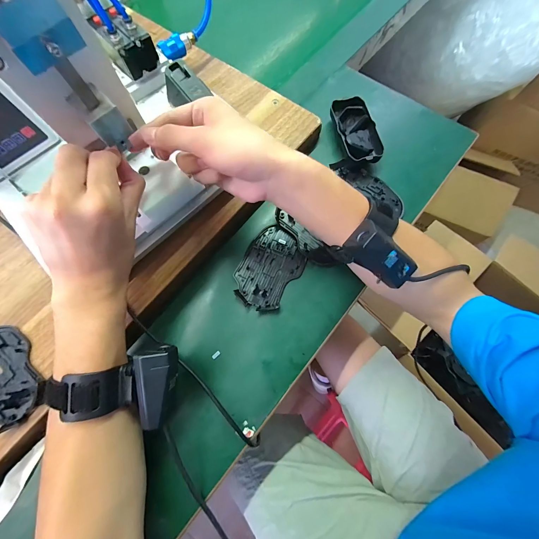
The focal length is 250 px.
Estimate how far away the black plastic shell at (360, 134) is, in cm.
37.4
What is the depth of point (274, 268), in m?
0.319
